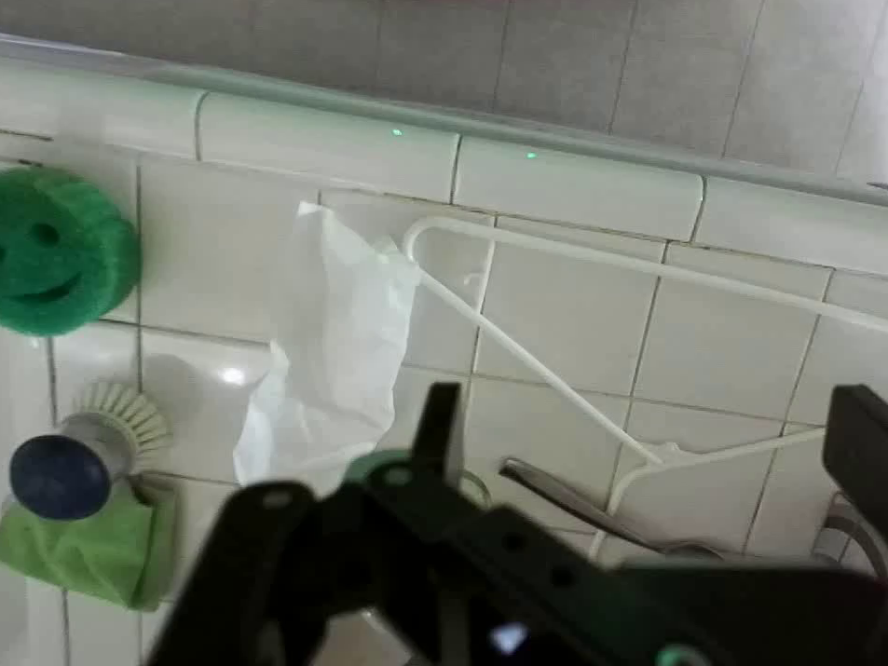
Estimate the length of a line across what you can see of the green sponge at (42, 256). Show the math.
True size ≈ 9.6 cm
Edges: (13, 169), (67, 331)
Size in pixels = √((67 − 13)² + (331 − 169)²) = 171 px
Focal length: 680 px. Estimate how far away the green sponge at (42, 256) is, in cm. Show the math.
Distance = focal length × true size / size in pixels = 680 × 9.6 / 171 = 38.2 cm
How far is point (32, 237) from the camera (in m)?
0.394
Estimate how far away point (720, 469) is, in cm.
48.9
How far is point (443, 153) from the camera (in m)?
0.415
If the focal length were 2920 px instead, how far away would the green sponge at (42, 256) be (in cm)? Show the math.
Distance = focal length × true size / size in pixels = 2920 × 9.6 / 171 = 163.9 cm
